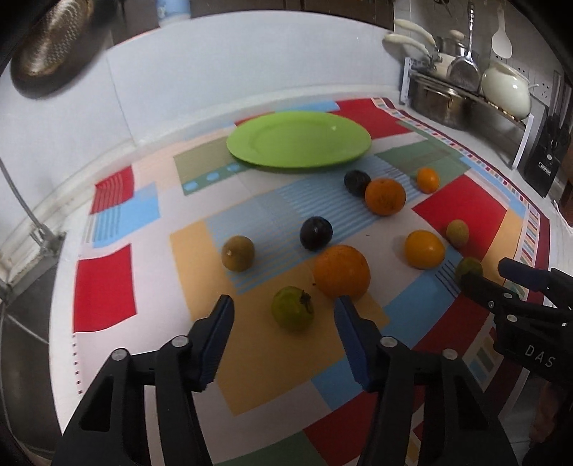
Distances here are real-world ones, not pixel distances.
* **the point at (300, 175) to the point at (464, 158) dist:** 0.343m
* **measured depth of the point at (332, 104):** 0.413m
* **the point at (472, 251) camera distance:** 0.167m
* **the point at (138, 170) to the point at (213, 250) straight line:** 0.250m
